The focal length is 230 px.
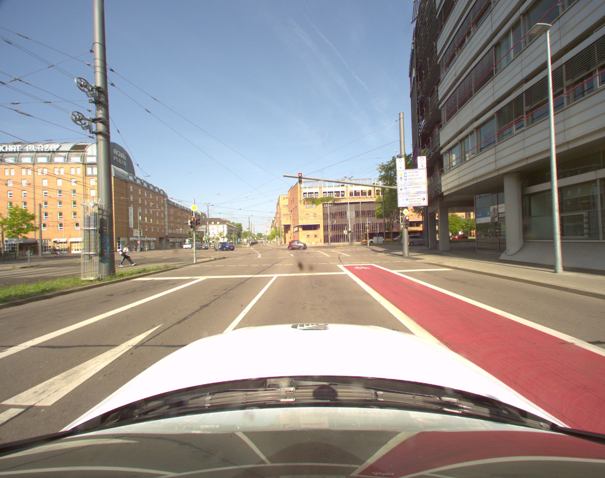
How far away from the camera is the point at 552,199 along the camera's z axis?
9.49 meters

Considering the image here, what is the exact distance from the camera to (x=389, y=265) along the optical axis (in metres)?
12.1

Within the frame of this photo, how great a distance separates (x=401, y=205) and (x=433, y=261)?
19.7 feet

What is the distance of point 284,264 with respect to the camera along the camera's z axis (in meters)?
14.0

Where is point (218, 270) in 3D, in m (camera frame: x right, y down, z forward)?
(-4.52, 1.64, 11.61)

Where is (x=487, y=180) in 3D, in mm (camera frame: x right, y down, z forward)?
(9832, -3068, 12282)

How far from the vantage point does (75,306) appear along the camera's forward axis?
17.7 ft

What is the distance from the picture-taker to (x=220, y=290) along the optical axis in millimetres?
6725

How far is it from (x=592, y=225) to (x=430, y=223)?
1723 cm

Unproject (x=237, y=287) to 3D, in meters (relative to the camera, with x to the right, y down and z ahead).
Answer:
(-2.21, 1.58, 7.26)

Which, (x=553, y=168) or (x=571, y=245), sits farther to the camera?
(x=553, y=168)

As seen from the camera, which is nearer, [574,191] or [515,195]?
[574,191]

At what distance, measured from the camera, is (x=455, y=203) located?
20.1m

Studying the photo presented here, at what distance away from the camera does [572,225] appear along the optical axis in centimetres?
1096

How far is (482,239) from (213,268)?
17.7 meters

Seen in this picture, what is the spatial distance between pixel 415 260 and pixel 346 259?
15.0 feet

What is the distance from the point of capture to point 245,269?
467 inches

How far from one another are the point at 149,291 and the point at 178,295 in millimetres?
1220

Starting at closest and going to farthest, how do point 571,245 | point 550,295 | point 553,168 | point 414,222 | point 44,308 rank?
point 44,308 → point 550,295 → point 571,245 → point 553,168 → point 414,222

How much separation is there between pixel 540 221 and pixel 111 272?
18.9m

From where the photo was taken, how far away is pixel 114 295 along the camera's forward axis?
6.42 meters

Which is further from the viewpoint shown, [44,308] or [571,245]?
[571,245]

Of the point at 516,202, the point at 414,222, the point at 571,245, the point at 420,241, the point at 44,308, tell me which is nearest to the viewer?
the point at 44,308
